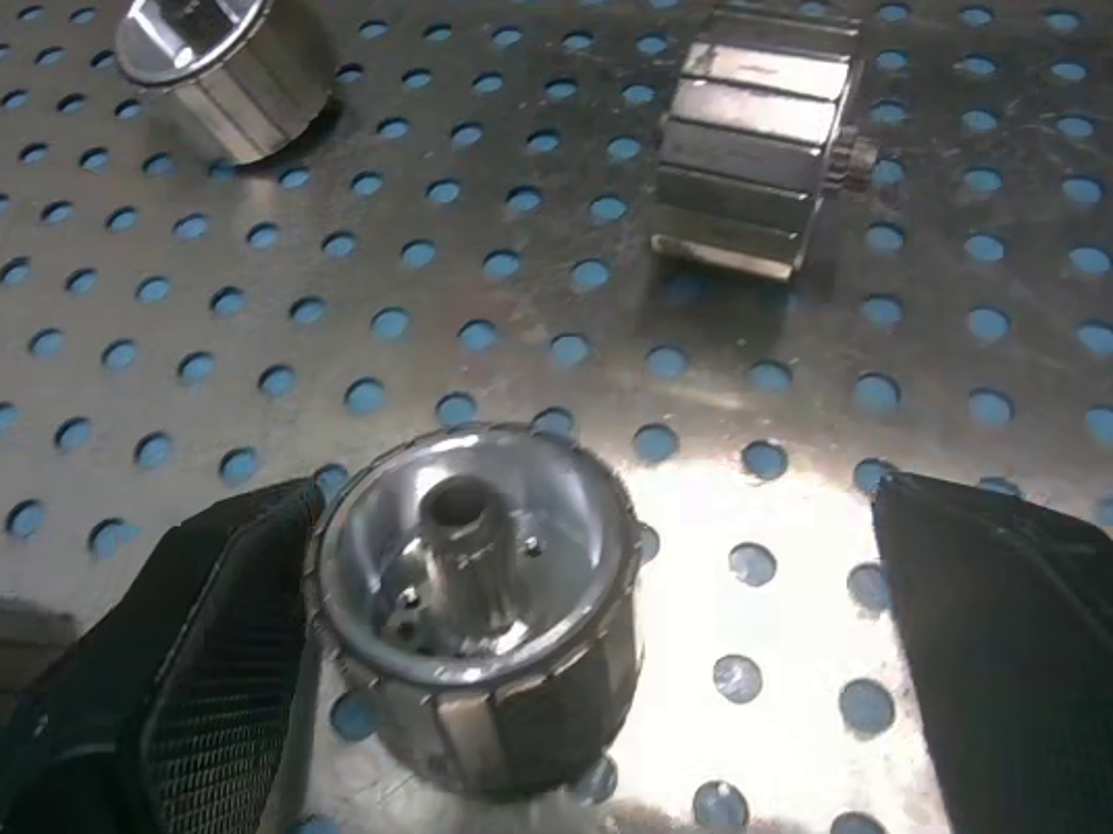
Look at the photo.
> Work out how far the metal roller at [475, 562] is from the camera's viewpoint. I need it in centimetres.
8.0
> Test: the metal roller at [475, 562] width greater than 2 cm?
yes
